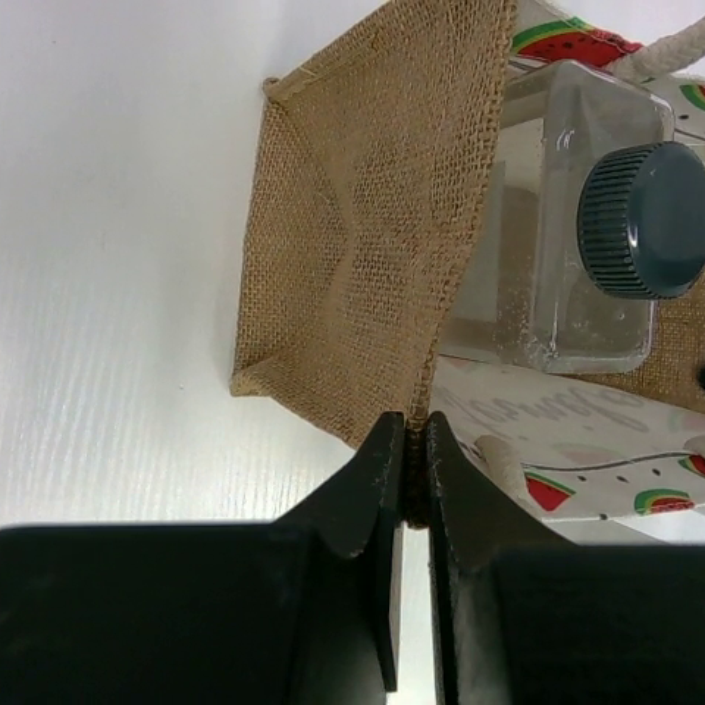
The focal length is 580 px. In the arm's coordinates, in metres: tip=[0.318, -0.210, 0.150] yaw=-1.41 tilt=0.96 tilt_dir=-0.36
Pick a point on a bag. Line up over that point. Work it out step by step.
Bag: pixel (379, 131)
Where the gripper would land: (339, 405)
Gap right in the image ~ 0.008 m
Gap up in the image ~ 0.083 m
Image right, in the arm's axes = (cos(yaw), sin(yaw)) = (cos(-1.41), sin(-1.41)) = (0.160, -0.987)
Image up, in the arm's axes = (-sin(yaw), cos(yaw)) = (0.987, 0.160)
Move = gap right * image right + gap up * image up = 0.008 * (0.160, -0.987) + 0.083 * (0.987, 0.160) = (0.083, 0.005) m
New position = tip + move = (0.318, -0.210) + (0.083, 0.005) = (0.401, -0.205) m
Distance to move = sqrt(0.083**2 + 0.005**2) = 0.083 m
Lined up before the move (within 0.02 m)? 0.083 >= 0.02, so no
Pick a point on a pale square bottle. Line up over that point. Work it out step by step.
Pale square bottle: pixel (598, 228)
Where the gripper would land: (339, 405)
Gap right in the image ~ 0.028 m
Gap up in the image ~ 0.048 m
Image right, in the arm's axes = (cos(yaw), sin(yaw)) = (cos(-1.41), sin(-1.41)) = (0.160, -0.987)
Image up, in the arm's axes = (-sin(yaw), cos(yaw)) = (0.987, 0.160)
Move = gap right * image right + gap up * image up = 0.028 * (0.160, -0.987) + 0.048 * (0.987, 0.160) = (0.052, -0.020) m
New position = tip + move = (0.318, -0.210) + (0.052, -0.020) = (0.370, -0.230) m
Distance to move = sqrt(0.052**2 + (-0.020)**2) = 0.056 m
Lined up before the move (within 0.02 m)? 0.056 >= 0.02, so no
